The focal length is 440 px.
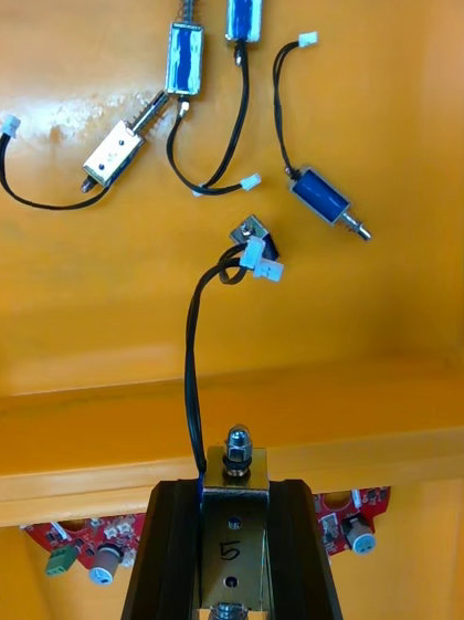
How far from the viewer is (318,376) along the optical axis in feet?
0.842

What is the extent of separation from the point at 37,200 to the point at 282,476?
0.611ft

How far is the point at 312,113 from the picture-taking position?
8.39 inches

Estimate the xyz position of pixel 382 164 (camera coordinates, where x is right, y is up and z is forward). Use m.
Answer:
(0.079, 0.076, 0.223)

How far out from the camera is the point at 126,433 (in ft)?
0.737

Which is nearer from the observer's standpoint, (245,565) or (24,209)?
(245,565)

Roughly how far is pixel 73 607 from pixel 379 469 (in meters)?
0.262

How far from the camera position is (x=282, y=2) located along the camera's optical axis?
0.195 m

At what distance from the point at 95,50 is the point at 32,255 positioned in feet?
0.359

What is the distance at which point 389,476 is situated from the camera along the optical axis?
212 mm

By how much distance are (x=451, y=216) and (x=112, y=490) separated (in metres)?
0.225

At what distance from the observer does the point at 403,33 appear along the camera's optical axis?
0.201m

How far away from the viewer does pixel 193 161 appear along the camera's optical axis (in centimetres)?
22.0

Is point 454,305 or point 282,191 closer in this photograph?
point 282,191

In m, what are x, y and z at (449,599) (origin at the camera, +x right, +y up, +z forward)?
(0.164, -0.218, 0.335)

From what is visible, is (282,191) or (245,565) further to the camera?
(282,191)

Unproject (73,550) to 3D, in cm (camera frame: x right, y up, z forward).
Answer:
(-10.6, -16.1, 29.7)

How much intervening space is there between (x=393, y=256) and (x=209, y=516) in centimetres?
18.8

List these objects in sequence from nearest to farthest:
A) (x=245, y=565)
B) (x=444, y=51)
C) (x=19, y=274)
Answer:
(x=245, y=565) → (x=444, y=51) → (x=19, y=274)

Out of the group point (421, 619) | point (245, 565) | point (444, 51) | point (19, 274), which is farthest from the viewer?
point (421, 619)

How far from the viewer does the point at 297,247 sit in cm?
23.7

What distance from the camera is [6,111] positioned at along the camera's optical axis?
0.208 metres

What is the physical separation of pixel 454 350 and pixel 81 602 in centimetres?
31.6
